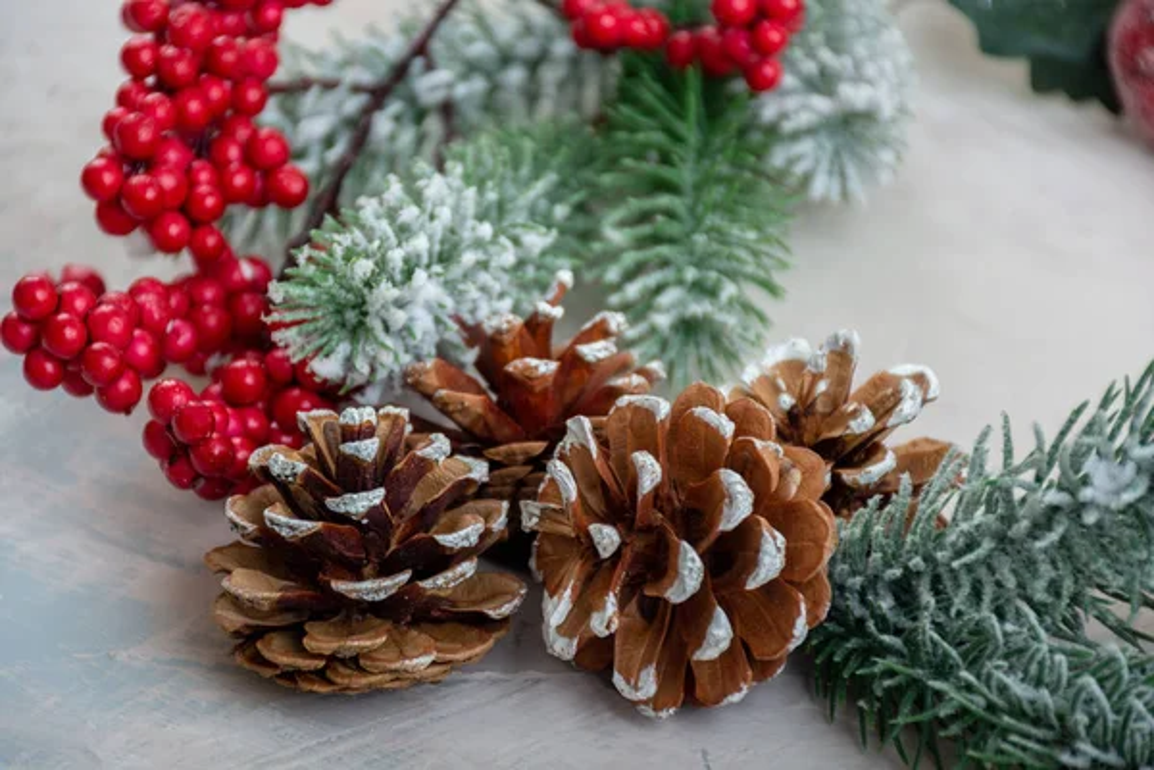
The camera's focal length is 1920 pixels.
[INFO] the pine cone seen at (681, 547) depth value (cm): 30
[INFO] the red berry cluster seen at (229, 420) depth value (cm): 35
[INFO] the spot at pixel (1006, 283) depth value (cm): 42
[INFO] the evergreen sprig seen at (687, 220) depth value (cm): 39
[INFO] the spot at pixel (739, 87) depth value (cm): 42
[INFO] the spot at pixel (1085, 181) depth value (cm): 46
